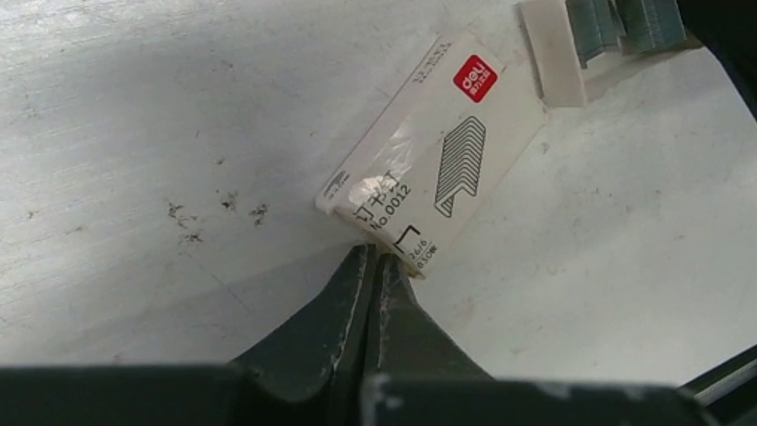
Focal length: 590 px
How long is the box at (464, 116) in reality? Reply in plain English. Answer: It measures roughly 51 millimetres.
Find the true width of the box at (464, 116). Reply in plain English. Answer: Approximately 33 millimetres.
